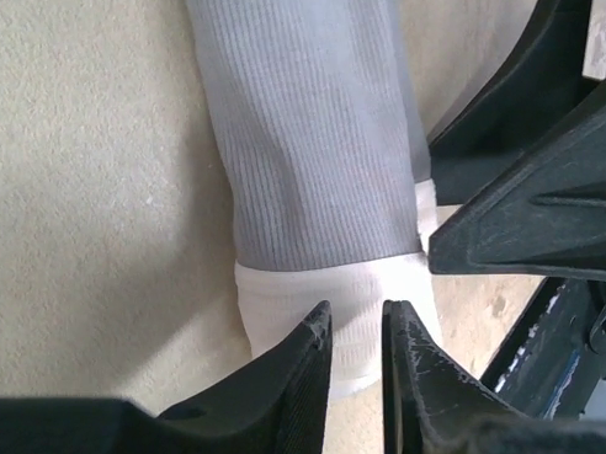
Question: I'd like the distance from the camera to the surface at x=206, y=44.
Answer: Approximately 14.7 cm.

Question: What distance is the surface at x=477, y=368 from the camera at?
Answer: It's roughly 27.8 cm from the lens.

Question: Quick one: how much further out is the surface at x=283, y=319 than the surface at x=479, y=410?
Answer: Around 8.4 cm, I think.

Question: Tell me the distance between the surface at x=479, y=410 and the surface at x=283, y=319.
Answer: 9.0 cm

